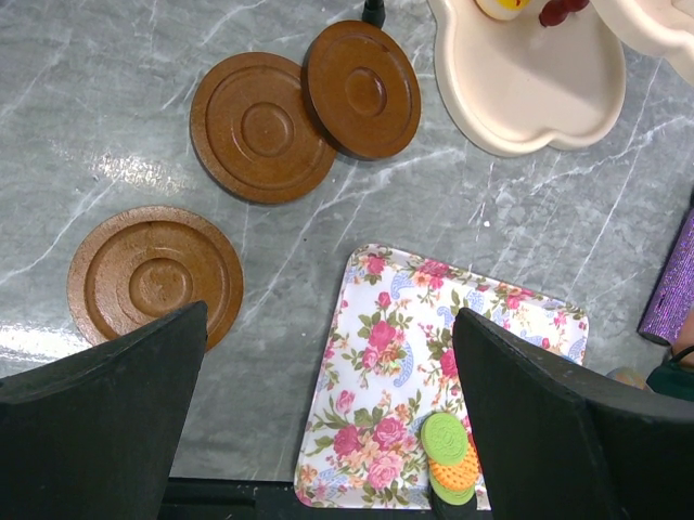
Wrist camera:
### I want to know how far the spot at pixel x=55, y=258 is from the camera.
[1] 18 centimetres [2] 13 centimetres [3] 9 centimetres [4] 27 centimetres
4

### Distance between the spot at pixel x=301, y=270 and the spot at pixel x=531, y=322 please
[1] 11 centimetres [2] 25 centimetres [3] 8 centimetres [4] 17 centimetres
2

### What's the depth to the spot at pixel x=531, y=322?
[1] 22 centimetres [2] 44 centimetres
2

